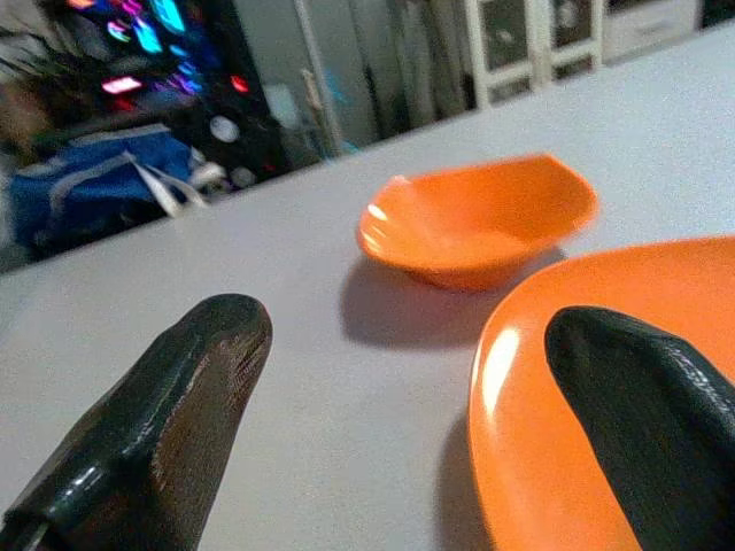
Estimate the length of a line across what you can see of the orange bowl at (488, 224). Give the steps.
True size: about 16.5 cm
Edge pixels: (360, 246), (597, 206)
Size in the image = sqrt((597 - 360)^2 + (246 - 206)^2) = 240 px
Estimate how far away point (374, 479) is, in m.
0.226
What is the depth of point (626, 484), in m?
0.077
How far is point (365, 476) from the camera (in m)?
0.229
